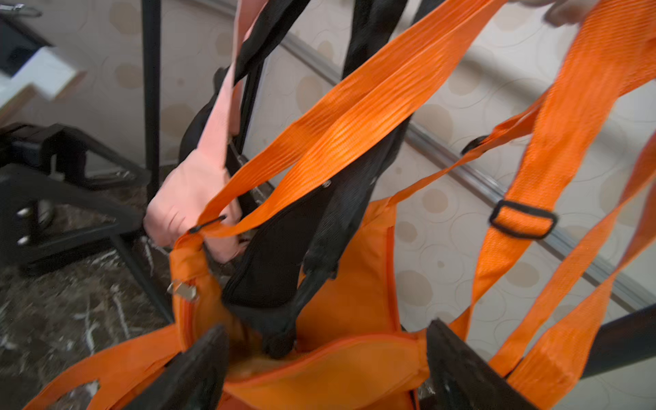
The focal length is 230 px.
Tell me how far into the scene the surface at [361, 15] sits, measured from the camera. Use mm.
approx. 180 mm
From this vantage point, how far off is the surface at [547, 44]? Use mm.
approx. 385 mm
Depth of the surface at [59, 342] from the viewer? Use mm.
approx. 348 mm
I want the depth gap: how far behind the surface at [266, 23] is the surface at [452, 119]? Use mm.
approx. 289 mm
